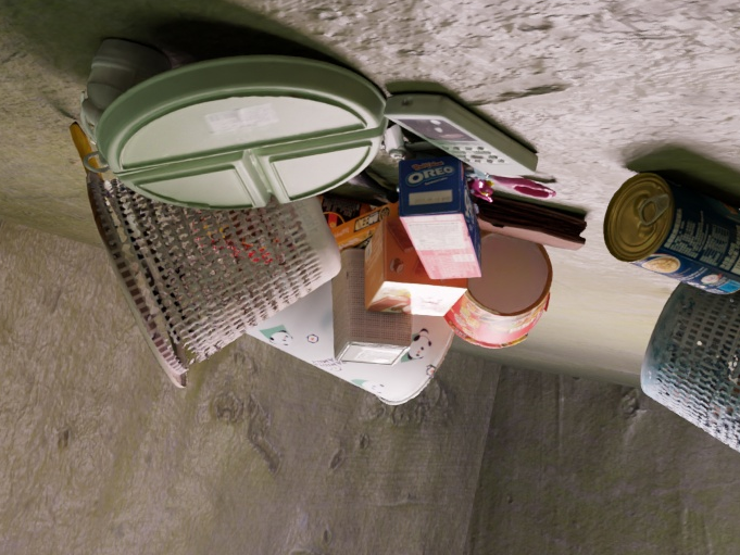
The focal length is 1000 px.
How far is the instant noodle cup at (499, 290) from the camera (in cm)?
116.5
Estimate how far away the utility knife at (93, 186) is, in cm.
107.4
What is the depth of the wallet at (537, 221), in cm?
105.3
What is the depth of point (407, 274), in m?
1.068
